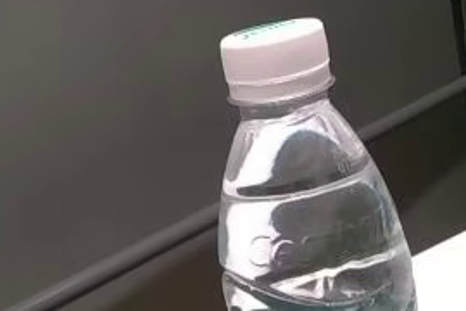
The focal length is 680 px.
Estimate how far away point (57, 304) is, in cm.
66.9
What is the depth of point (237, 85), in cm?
20.3
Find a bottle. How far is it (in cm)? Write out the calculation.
Pixel: (314, 249)
Opposite edges: (223, 275), (405, 248)
Span in the image = √((405 - 223)² + (275 - 248)²) = 184 px
Physical span ≈ 5.8 cm
Depth = focal length × physical span / span in the image = 680 × 5.8 / 184 = 21.4 cm
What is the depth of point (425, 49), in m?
1.241
